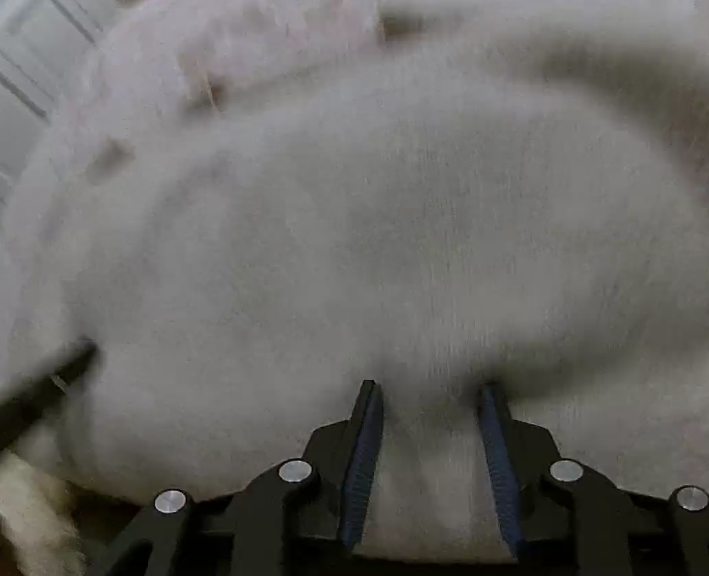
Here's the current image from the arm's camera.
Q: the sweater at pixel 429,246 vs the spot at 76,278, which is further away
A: I think the spot at 76,278.
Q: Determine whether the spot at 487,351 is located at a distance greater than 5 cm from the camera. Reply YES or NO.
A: YES.
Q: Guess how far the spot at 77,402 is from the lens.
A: That's 20.6 cm.
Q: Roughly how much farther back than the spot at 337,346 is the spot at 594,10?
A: About 3.4 cm.
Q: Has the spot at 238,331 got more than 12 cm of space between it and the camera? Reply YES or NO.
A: YES.
